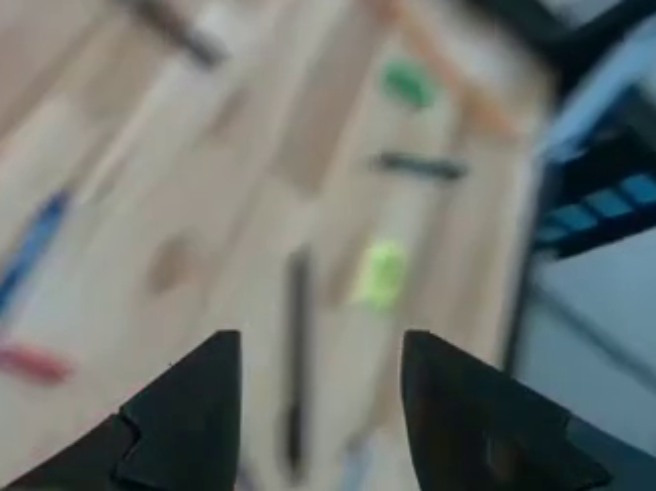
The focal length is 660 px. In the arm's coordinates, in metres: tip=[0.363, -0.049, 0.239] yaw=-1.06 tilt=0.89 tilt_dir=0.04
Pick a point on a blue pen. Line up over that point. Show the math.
Blue pen: at (41, 227)
Going straight down, the gripper lands at: (34, 478)
Error right in the image ≈ -0.015 m
Error up in the image ≈ 0.128 m
Image right, in the arm's axes = (cos(yaw), sin(yaw)) = (cos(-1.06), sin(-1.06)) = (0.489, -0.872)
Image up, in the arm's axes = (-sin(yaw), cos(yaw)) = (0.872, 0.489)
Move = error right · image right + error up · image up = -0.015 · (0.489, -0.872) + 0.128 · (0.872, 0.489) = (0.104, 0.076) m
Goal = tip + move = (0.363, -0.049) + (0.104, 0.076) = (0.467, 0.027) m
Length of the move = √(0.104² + 0.076²) = 0.129 m
Lined up already (within 0.02 m)? 0.129 ≥ 0.02, so no
